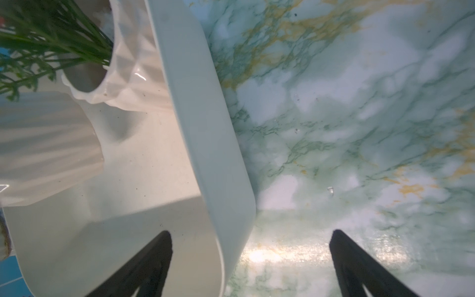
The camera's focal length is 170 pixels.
* **the white pot seen at (132,86) ahead of fingertips along the tool axis (centimeters):** 6.1
* **Up/down to aim the fingers at the white pot seen at (132,86) (camera frame):** up
* **the white pot seen at (132,86) offset left or right of the gripper (centimeters; count right as positive):** -8.4
